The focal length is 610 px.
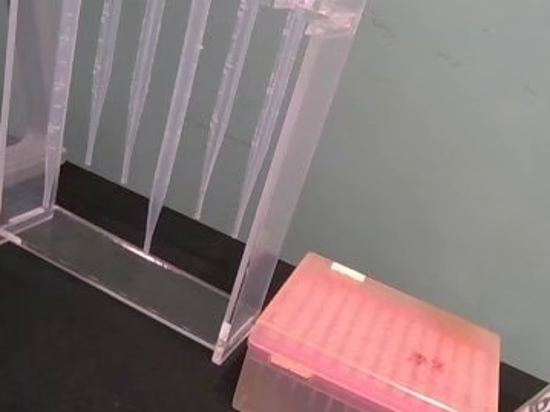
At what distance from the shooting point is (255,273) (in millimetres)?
307

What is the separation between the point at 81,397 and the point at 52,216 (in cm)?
13.9

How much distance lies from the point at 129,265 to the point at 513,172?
45.2 cm

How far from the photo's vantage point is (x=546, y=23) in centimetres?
58.4

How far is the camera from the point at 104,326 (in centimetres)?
31.7

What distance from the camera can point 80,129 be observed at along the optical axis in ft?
2.632

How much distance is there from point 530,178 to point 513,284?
13.0cm

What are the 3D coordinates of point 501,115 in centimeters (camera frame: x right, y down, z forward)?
(23.7, -9.4, 62.8)

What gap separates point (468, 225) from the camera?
0.683m

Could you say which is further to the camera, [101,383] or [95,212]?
[95,212]

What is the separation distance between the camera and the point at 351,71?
26.19 inches

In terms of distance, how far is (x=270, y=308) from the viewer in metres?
0.279

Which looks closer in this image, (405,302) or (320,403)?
(320,403)

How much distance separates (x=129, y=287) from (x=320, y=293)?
0.114 metres

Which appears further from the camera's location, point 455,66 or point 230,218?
point 230,218

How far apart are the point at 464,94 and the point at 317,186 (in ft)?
0.650

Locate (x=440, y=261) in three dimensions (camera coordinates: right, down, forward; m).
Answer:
(0.198, 0.066, 0.711)

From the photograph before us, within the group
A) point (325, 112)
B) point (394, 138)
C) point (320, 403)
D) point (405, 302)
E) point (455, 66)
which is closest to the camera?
point (320, 403)

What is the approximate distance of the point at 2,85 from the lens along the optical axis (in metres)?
0.833

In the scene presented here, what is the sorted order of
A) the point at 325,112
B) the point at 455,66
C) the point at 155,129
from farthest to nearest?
the point at 155,129, the point at 455,66, the point at 325,112

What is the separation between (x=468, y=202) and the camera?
673 millimetres

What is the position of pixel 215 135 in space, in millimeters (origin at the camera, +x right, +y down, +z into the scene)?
(-28, -34, 296)

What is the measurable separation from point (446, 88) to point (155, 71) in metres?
0.340
